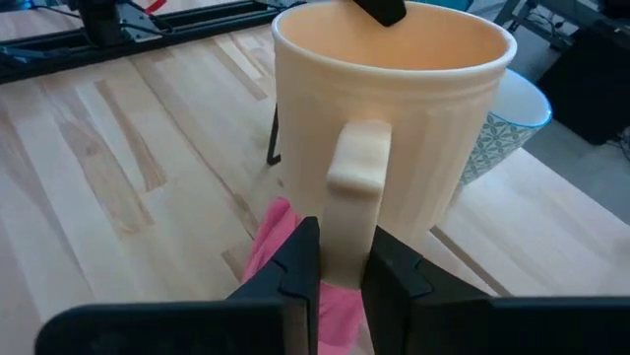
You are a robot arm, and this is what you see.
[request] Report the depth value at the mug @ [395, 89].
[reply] Depth: 9.0cm.
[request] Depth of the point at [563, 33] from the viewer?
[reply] 265.9cm from the camera.
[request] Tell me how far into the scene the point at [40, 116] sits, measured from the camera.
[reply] Close to 46.0cm.
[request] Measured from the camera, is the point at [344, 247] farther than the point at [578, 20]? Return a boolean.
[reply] false
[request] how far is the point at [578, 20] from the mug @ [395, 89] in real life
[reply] I'd say 321.3cm.
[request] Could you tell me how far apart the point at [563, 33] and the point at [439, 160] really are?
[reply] Best guess: 348.3cm.
